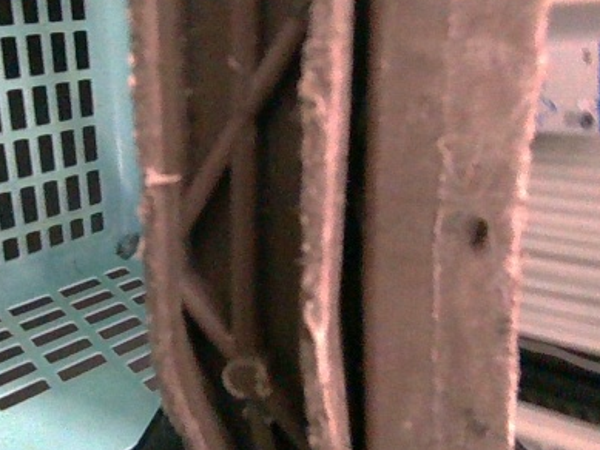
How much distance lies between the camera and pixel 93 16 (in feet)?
0.516

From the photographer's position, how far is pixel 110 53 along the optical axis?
16.4 centimetres

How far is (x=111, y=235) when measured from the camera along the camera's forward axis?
0.594ft

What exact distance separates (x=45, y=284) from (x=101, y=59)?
0.218 ft

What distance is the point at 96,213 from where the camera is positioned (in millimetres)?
176

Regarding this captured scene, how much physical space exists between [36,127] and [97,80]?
0.021 m

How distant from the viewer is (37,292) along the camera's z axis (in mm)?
172

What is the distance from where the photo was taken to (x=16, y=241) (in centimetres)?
16.4

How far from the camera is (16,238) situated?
164 millimetres

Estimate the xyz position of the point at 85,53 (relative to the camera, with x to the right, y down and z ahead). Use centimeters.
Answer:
(-5.8, -4.7, 15.9)

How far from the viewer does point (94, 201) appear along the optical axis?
0.573ft

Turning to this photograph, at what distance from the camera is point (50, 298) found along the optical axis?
0.173 metres

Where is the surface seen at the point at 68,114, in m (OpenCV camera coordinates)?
(-0.063, -0.030, 0.162)

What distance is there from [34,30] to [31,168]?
0.037m

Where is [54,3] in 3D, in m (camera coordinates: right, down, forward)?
(-0.063, -0.057, 0.150)
